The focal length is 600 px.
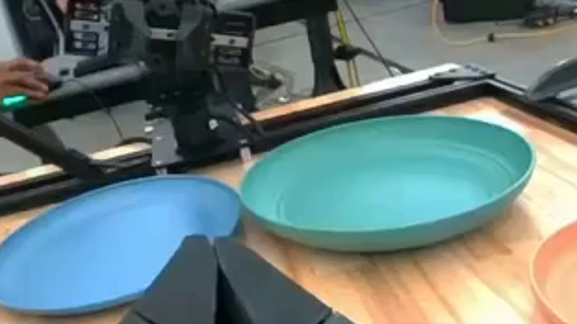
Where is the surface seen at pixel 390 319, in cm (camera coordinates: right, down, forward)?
(6.4, 10.4, 41.9)

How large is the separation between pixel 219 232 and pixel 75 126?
683 mm

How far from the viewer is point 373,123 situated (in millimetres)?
672

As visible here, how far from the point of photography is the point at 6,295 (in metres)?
0.51

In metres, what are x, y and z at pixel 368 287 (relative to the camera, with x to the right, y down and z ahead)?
(0.055, 0.091, 0.457)

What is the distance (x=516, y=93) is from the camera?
73.8 cm

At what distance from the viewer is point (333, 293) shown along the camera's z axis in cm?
45.6

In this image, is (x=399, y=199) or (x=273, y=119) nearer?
(x=399, y=199)

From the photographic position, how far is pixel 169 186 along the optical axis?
2.168 feet

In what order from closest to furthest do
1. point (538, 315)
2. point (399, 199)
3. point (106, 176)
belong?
point (538, 315)
point (399, 199)
point (106, 176)

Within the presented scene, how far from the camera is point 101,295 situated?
49.4cm

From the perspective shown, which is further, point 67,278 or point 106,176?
point 106,176

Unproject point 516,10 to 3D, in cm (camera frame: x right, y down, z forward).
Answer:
(140.9, -96.9, 416.8)

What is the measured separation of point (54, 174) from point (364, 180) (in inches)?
16.08

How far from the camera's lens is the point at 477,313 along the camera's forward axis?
0.41 metres

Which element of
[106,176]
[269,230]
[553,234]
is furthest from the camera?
[106,176]

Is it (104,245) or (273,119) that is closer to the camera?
(104,245)

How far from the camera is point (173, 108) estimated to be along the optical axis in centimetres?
74.0

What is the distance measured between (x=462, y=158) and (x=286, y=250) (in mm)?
194

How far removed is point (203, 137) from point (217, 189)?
146 mm

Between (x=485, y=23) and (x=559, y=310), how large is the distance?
416.5 centimetres

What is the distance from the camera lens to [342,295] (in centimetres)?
45.4

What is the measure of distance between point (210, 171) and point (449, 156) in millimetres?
272
